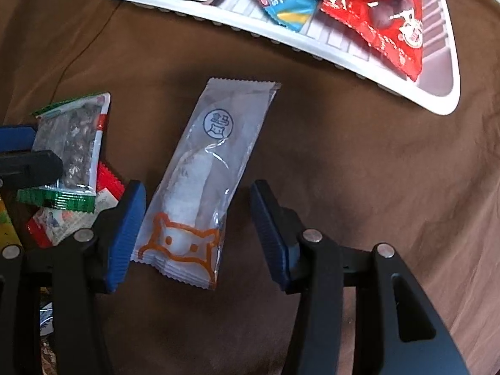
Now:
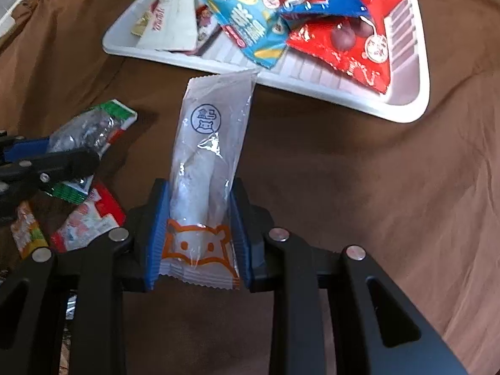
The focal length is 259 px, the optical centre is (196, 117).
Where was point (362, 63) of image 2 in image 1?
[397, 45]
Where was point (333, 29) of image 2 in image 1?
[370, 4]
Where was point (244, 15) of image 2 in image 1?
out of view
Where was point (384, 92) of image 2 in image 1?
[415, 79]
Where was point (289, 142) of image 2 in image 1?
[317, 118]
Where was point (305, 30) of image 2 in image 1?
out of view
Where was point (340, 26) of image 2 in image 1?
[377, 2]
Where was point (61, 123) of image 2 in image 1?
[36, 77]
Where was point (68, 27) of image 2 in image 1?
out of view
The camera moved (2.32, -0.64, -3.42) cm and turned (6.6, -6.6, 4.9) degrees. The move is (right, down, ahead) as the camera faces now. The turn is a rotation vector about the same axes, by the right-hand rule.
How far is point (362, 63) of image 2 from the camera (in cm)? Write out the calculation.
In image 1: (397, 45)
Lens distortion: too large to triangulate
Depth ≈ 14.4 cm
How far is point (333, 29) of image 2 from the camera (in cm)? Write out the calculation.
In image 1: (370, 4)
Lens distortion: too large to triangulate
Depth ≈ 14.8 cm
